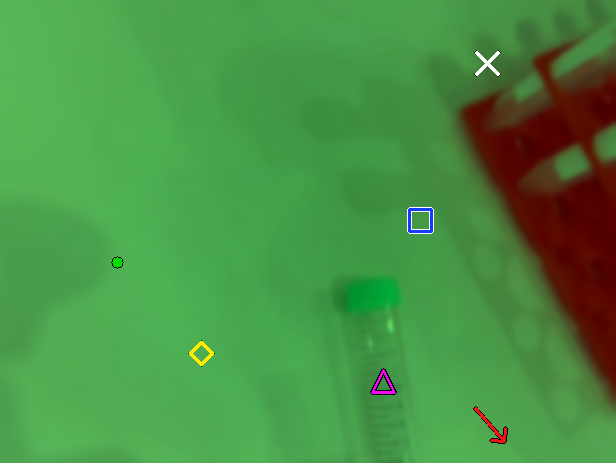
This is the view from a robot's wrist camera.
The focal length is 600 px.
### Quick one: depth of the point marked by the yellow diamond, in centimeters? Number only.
19.3

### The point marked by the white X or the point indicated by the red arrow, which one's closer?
point indicated by the red arrow

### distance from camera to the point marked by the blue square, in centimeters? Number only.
25.7

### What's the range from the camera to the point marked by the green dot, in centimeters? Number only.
18.8

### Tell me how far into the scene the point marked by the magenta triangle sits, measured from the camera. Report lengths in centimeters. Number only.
21.6

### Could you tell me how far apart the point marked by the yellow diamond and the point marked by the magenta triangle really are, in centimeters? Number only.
6.7

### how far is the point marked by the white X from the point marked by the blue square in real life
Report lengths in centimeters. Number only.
10.4

